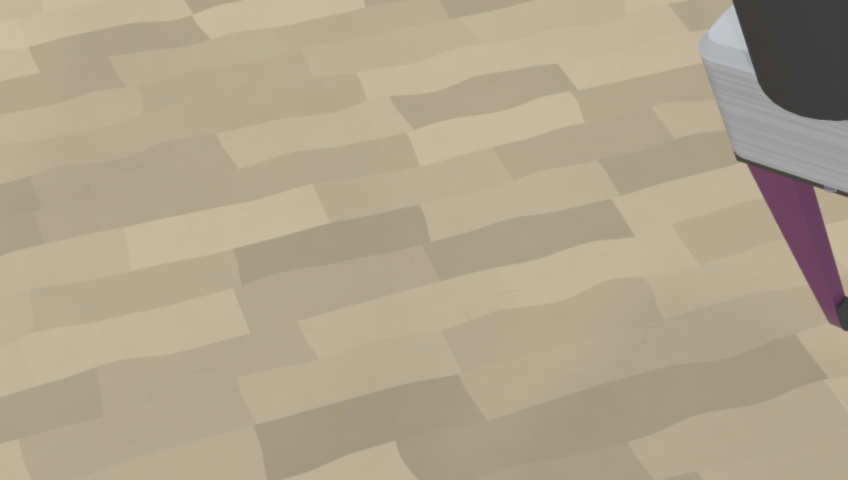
Range to the spot at pixel (808,202) in centimetres? Just the number. 56.5
What depth does the camera see the spot at pixel (762,117) at in centimetres? Just the number. 51.5
Quick one: the spot at pixel (815,272) nearer the lens than the spot at pixel (815,308)? Write 1 for yes and 0 for no. 1
Need depth of the spot at pixel (675,0) from the camera. Give it in centimetres. Just the number. 100.0
Let me know the depth of the spot at pixel (555,401). Give it in centimetres. Just the number. 73.9
